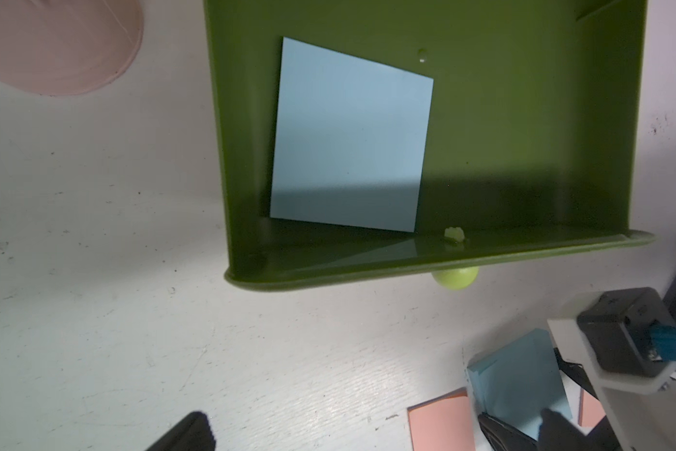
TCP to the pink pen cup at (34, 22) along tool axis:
0.093 meters
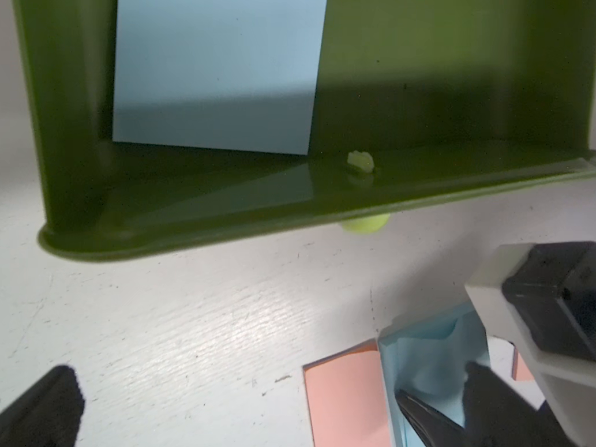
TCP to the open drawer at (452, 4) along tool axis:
0.116 meters
